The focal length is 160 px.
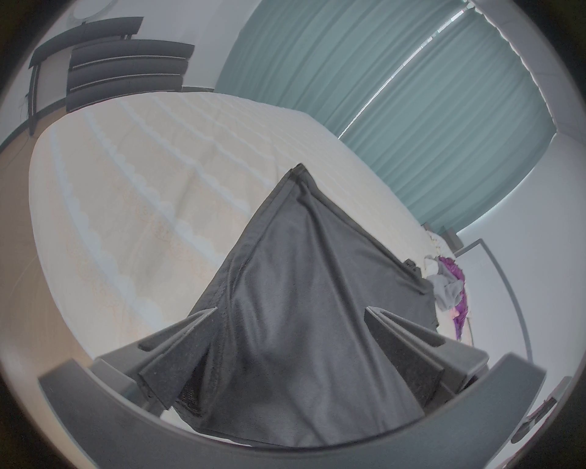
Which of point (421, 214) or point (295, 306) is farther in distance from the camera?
point (421, 214)

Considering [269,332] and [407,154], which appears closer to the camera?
[269,332]

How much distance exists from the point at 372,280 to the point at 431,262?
53.1cm

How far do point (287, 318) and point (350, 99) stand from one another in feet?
5.567

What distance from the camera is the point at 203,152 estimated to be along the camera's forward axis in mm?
212

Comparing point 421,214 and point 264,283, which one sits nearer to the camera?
point 264,283

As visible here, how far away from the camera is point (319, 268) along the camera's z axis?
0.205 m

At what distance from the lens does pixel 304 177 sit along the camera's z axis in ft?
0.967

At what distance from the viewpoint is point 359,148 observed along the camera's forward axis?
1.328 meters

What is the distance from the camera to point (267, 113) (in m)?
0.519

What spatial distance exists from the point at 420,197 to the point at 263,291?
1873mm

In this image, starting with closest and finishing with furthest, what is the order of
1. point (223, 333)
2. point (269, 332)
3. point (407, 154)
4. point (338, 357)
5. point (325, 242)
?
point (223, 333) < point (269, 332) < point (338, 357) < point (325, 242) < point (407, 154)

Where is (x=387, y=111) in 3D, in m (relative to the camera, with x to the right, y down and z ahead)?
(0.831, -1.075, 1.039)

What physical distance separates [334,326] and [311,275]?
0.068m

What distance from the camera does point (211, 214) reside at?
6.59 inches

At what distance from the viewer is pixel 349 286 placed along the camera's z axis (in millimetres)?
215

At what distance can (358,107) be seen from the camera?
1127 mm

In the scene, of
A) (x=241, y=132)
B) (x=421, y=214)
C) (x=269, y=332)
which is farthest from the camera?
(x=421, y=214)

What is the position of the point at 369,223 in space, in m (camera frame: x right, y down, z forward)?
(0.208, -0.027, 0.404)

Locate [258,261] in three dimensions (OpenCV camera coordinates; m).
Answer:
(-0.035, 0.028, 0.160)

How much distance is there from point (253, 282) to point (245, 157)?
0.742 feet

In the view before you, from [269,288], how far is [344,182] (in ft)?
1.449

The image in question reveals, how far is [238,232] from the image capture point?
0.574ft
